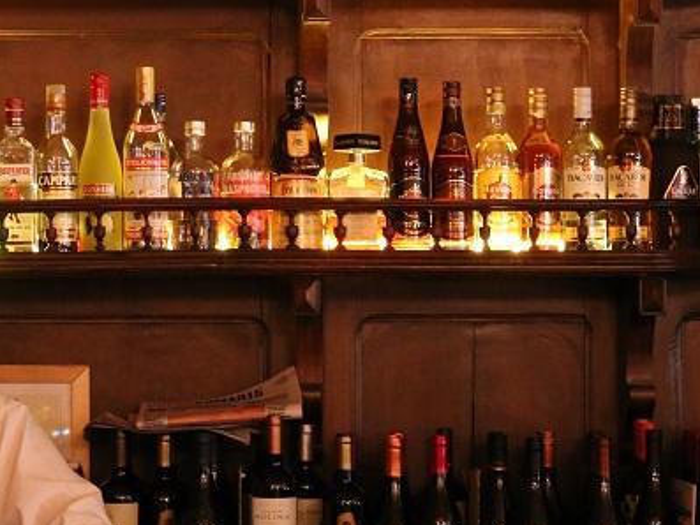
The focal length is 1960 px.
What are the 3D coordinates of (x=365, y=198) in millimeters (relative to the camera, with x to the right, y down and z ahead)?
(28, -116, 3560)

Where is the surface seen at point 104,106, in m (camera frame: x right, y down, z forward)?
(-0.46, -0.29, 3.65)

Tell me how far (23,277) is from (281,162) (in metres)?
0.52

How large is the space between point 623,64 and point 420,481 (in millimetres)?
887

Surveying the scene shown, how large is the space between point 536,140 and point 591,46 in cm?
24

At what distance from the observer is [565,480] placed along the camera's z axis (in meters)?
3.84

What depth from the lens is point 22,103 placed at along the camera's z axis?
3.64 m

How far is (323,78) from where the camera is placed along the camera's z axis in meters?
3.68

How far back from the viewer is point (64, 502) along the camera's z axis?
2.87 meters

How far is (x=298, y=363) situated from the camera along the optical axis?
3.71 metres

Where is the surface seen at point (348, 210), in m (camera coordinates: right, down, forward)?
(0.00, -0.09, 3.55)

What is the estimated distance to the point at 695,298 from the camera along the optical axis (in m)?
3.85

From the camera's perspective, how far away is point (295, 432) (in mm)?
3732

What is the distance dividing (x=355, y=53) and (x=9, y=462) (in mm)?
1238

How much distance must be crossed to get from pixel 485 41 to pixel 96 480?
3.73ft

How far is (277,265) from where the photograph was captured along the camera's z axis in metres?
3.49

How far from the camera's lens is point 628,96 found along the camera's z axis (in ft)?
12.2

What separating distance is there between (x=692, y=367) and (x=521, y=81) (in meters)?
0.64
